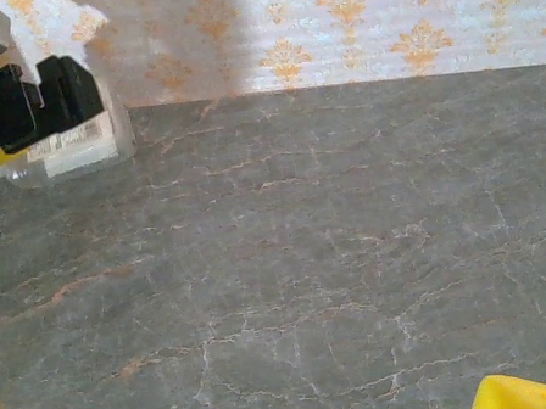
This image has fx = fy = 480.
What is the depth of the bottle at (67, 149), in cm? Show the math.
Actual span ≈ 15.7 cm
Edges: (19, 185), (125, 107)
Span in the image = sqrt((125 - 19)^2 + (185 - 107)^2) = 132 px
Depth = focal length * actual span / span in the image = 480 * 15.7 / 132 = 57.1 cm
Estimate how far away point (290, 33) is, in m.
0.510
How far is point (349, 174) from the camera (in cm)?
45.0
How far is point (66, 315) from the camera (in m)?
0.418
